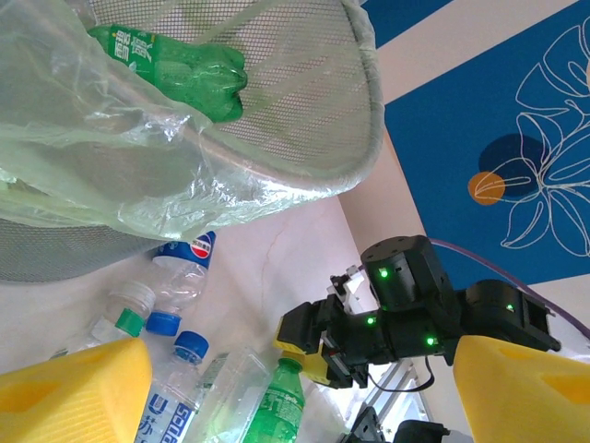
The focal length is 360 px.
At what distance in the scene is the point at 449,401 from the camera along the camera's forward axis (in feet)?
2.455

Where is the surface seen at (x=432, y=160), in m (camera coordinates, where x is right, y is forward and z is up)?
(0.267, 0.703, 0.118)

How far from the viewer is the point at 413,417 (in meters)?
0.708

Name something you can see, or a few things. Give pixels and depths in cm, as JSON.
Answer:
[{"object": "green bottle", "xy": [278, 400], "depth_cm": 39.7}]

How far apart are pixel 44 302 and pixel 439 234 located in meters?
0.646

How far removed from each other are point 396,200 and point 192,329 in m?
0.505

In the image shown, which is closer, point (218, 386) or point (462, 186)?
point (218, 386)

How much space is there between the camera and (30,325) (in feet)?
0.945

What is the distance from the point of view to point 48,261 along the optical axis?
0.760ft

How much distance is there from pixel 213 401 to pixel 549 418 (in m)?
0.334

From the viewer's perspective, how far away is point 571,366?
2.84 inches

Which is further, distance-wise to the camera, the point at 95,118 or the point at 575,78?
the point at 575,78

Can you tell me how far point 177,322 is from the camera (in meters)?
0.352

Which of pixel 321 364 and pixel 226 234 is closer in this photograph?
pixel 321 364

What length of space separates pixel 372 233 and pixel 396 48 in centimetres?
37.8

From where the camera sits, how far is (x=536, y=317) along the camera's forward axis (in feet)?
1.057

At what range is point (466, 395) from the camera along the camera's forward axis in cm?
8.9

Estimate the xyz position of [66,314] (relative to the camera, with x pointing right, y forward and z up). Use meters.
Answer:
(-0.197, 0.310, -0.080)
